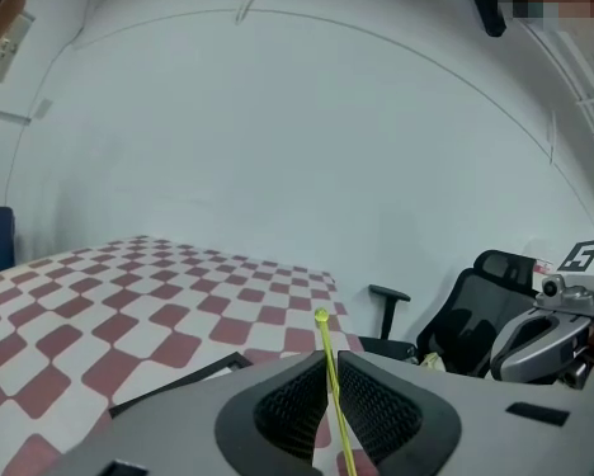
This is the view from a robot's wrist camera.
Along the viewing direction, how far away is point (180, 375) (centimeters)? Estimated at 22.7 cm.
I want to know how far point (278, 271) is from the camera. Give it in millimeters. That's 803 mm.
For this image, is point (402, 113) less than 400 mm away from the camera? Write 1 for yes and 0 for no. 0
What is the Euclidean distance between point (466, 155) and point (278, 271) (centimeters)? Approximately 122.7 cm.
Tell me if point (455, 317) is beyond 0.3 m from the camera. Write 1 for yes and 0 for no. 1
